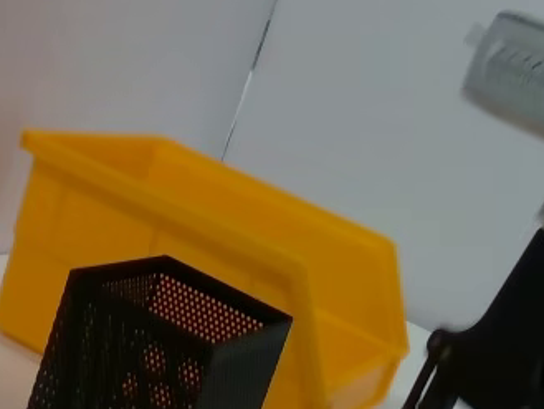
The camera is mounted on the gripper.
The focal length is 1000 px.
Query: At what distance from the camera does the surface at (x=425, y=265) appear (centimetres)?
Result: Roughly 92.4 cm from the viewpoint.
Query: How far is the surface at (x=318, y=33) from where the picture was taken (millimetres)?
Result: Depth: 944 mm.
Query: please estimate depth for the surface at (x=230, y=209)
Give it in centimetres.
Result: It's roughly 66.1 cm from the lens.
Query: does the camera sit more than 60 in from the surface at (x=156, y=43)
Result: no
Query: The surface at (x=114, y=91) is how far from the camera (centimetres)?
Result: About 77.3 cm from the camera.
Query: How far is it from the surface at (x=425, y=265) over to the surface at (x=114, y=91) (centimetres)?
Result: It comes to 33.2 cm.
